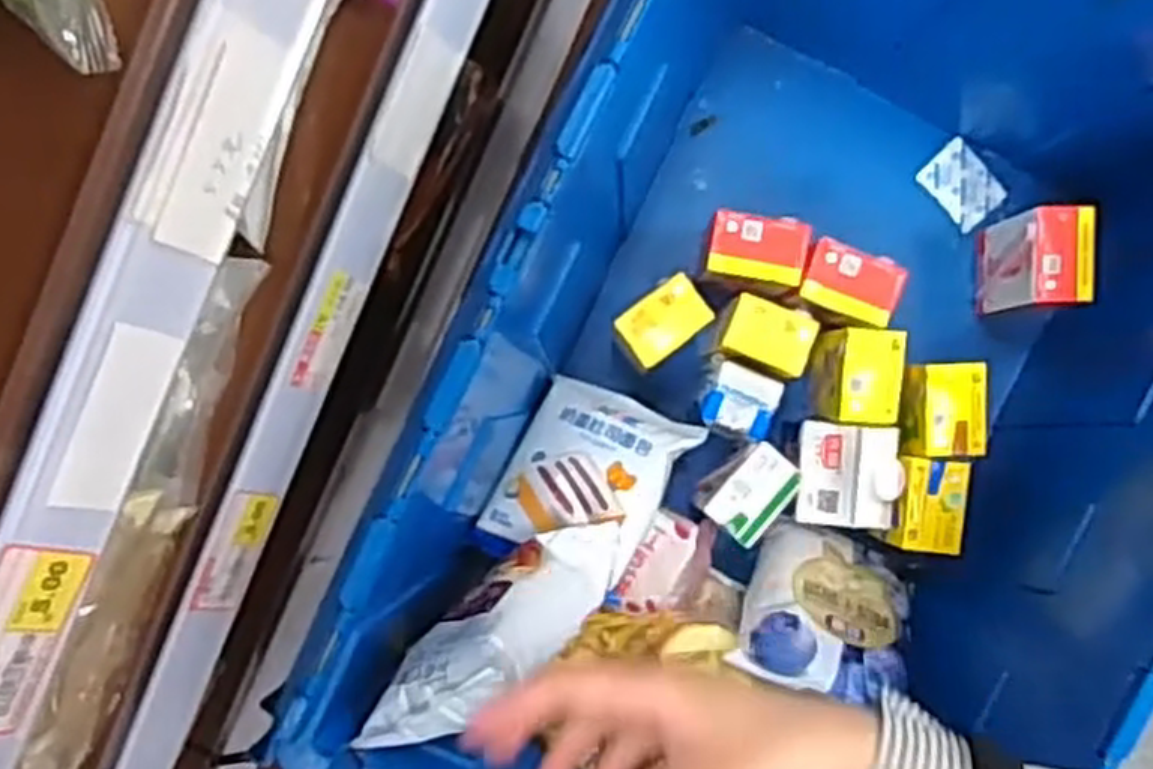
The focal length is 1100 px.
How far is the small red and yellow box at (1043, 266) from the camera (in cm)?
78.9
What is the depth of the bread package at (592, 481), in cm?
77.8
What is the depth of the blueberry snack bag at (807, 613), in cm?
77.2
